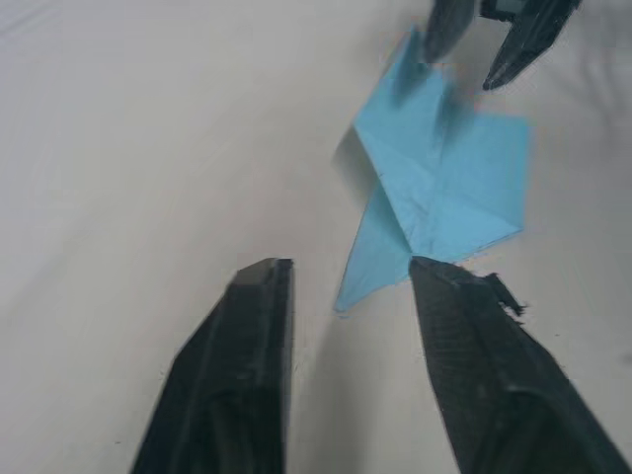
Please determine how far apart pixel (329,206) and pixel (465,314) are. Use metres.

0.119

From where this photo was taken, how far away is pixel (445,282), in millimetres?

77

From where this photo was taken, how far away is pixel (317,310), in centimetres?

15.2

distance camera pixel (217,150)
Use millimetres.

197

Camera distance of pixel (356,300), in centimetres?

15.4

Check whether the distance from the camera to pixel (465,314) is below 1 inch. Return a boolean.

false

